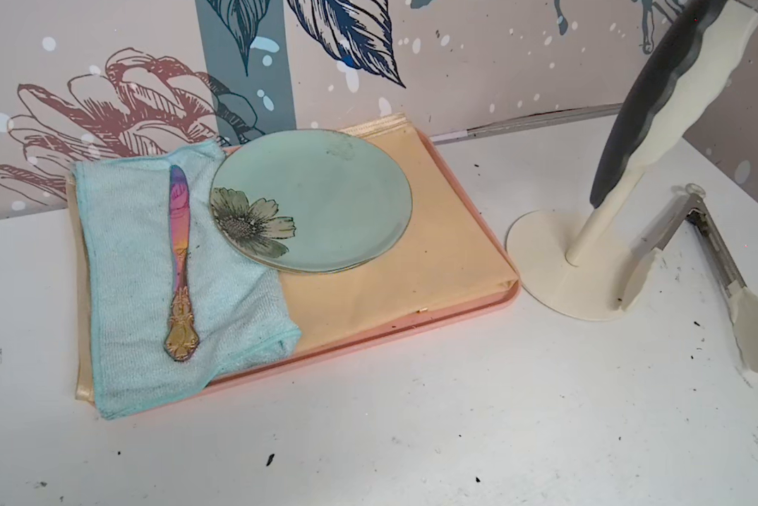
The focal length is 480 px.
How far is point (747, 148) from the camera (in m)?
0.656
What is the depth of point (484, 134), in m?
0.640
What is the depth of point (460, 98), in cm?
62.4
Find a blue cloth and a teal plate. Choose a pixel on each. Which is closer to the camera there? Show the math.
Blue cloth: pixel (250, 334), depth ≈ 35.4 cm
Teal plate: pixel (311, 196), depth ≈ 49.0 cm
Comparison: 35.4 < 49.0
Closer to the camera: blue cloth
